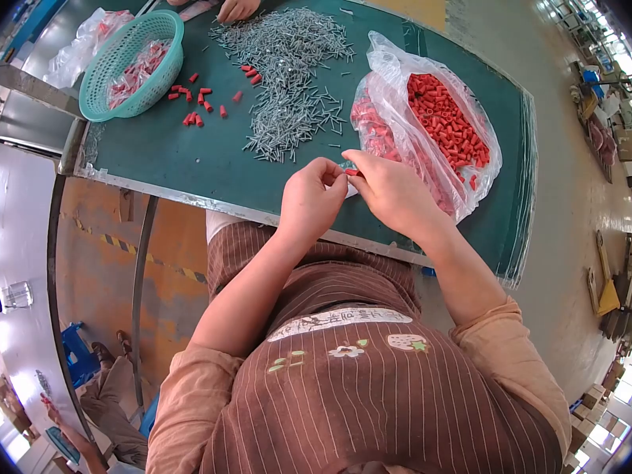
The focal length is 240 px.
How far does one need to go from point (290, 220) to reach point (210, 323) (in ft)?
0.534

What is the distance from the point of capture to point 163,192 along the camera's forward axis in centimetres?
40.6

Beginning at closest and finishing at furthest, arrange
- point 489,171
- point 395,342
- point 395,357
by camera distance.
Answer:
point 395,357 → point 395,342 → point 489,171

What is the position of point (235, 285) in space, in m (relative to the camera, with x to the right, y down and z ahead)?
(-0.097, 0.058, 0.279)

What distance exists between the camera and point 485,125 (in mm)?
399

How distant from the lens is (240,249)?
0.426 meters

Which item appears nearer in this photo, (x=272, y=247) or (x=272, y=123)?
(x=272, y=247)

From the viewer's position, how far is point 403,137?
344 millimetres

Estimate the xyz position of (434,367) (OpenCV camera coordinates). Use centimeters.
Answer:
(10.5, 11.5, 17.5)

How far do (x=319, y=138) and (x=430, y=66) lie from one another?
0.854 feet

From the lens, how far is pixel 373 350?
0.637 feet

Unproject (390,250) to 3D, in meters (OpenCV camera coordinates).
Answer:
(0.138, 0.025, 0.436)

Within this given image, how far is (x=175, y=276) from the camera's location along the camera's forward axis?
117.8cm

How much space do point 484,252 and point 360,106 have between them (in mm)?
417

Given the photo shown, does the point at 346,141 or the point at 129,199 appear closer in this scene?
the point at 346,141

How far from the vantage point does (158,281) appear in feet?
3.797

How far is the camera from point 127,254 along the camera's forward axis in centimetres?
109.8

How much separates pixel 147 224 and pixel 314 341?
113.8cm

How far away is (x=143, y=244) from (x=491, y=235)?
4.574ft

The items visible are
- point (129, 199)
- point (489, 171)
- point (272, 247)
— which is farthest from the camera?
point (129, 199)

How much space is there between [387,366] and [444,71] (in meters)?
0.514

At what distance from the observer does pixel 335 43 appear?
392mm

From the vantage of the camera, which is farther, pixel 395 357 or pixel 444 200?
pixel 444 200
